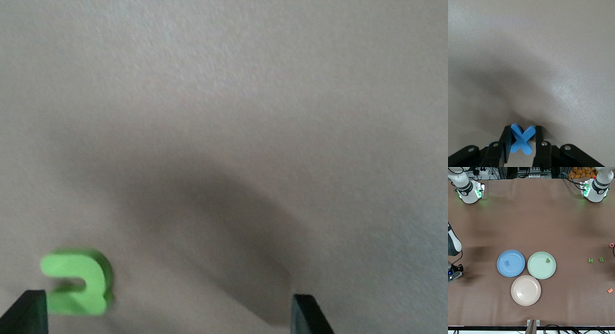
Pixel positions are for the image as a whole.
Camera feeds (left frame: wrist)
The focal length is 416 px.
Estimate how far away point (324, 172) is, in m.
0.149
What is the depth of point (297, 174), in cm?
15.0
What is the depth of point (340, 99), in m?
0.145
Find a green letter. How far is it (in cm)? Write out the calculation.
Pixel: (100, 282)
Endpoints: (76, 249), (76, 314)
Span in pixels = 314 - 249 = 65 px
Actual span ≈ 2.6 cm
Distance from the camera = focal length * actual span / span in pixels = 416 * 2.6 / 65 = 16.6 cm
